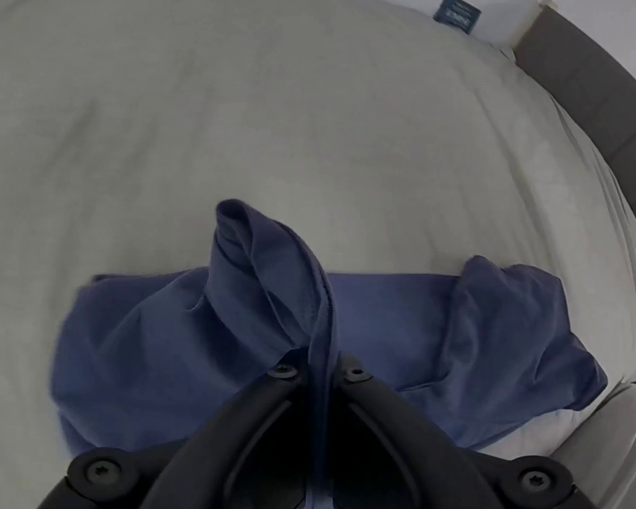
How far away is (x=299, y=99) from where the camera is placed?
31.3cm

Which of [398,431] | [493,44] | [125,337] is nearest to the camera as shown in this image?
[398,431]

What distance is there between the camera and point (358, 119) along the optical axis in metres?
0.330

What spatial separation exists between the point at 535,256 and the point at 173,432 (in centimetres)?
43.3

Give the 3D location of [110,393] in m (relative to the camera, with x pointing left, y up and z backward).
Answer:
(0.129, -0.091, -0.148)

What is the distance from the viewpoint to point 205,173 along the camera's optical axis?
0.236 m

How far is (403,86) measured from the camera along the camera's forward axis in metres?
0.406

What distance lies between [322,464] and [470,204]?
1.083 feet

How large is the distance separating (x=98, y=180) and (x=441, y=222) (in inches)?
12.98

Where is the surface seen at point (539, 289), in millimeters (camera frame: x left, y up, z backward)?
(-222, -41, -249)

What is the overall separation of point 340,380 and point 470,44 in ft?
3.514

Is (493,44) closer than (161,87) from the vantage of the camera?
No

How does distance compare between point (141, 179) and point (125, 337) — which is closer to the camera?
point (125, 337)

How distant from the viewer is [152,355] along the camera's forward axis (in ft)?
0.540

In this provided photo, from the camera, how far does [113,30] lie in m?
0.278

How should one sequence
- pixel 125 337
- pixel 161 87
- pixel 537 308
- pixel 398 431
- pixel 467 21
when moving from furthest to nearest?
pixel 467 21 > pixel 161 87 > pixel 537 308 > pixel 125 337 > pixel 398 431

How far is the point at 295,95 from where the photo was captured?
31.4cm

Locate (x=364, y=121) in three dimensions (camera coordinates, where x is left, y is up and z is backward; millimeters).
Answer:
(-56, 158, -331)

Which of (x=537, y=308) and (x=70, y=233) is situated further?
(x=537, y=308)

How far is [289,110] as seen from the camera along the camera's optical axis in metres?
0.300

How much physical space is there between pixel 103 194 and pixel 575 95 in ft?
3.858

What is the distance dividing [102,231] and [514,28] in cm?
147.0

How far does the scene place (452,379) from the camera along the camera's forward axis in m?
0.208
